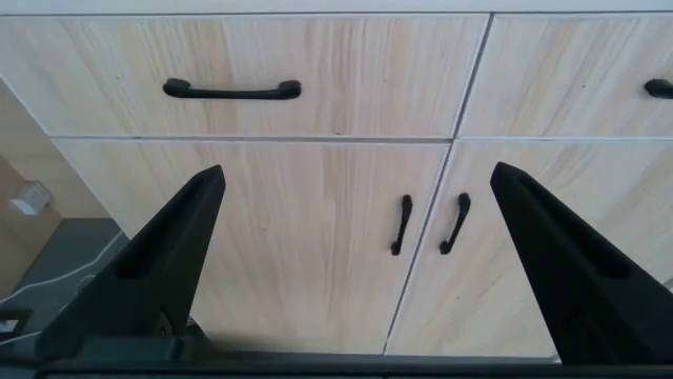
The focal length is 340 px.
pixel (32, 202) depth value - 119.9 cm.
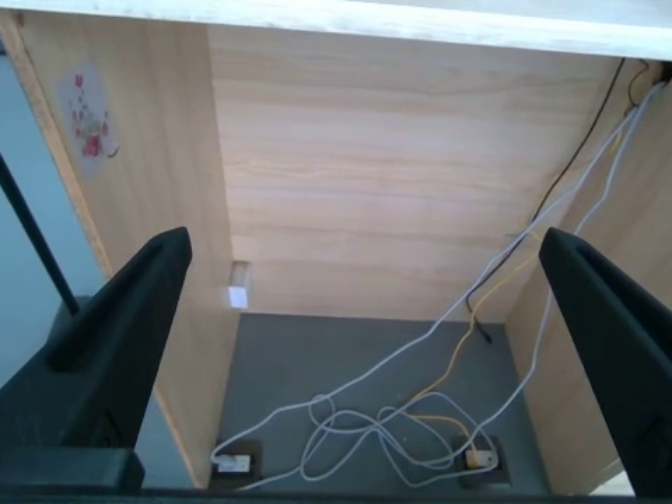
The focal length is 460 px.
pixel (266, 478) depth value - 99.8 cm.
